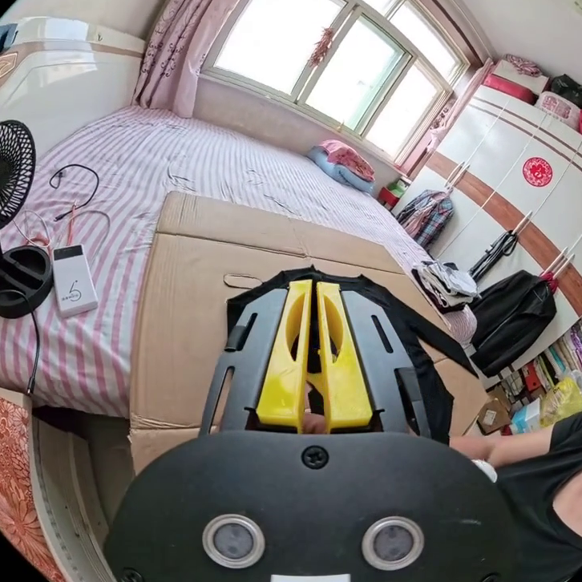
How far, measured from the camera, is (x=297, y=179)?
5.676 feet

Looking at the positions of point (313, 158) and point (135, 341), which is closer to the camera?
point (135, 341)

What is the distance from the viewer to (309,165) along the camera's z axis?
2242 millimetres

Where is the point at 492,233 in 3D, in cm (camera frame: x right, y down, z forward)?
(232.9, -65.1, 191.5)

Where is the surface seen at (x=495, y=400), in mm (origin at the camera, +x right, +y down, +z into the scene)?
(2105, 1181, 1581)

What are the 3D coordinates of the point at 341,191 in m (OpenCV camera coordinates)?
(0.496, -0.989, 2.072)

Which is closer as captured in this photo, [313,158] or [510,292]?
[510,292]

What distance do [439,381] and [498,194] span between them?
2.655m

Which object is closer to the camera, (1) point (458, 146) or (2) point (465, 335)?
(2) point (465, 335)

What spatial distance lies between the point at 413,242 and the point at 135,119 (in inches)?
106.12

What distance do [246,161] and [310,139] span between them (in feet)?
4.605

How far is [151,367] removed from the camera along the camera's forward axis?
1.301 ft

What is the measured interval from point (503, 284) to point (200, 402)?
2.743 meters

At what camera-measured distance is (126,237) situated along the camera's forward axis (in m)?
0.584

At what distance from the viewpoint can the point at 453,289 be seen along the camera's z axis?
1128 millimetres

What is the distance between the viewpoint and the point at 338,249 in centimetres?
110.5

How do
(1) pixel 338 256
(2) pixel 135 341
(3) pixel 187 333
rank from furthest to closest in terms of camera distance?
(1) pixel 338 256, (3) pixel 187 333, (2) pixel 135 341

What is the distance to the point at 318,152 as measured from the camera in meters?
2.388

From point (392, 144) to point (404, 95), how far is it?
2.850 feet

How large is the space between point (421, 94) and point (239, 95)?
2.864m

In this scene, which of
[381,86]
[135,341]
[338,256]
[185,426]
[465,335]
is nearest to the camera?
[185,426]

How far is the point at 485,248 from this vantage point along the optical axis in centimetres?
200.2

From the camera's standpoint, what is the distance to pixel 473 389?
79.0 cm
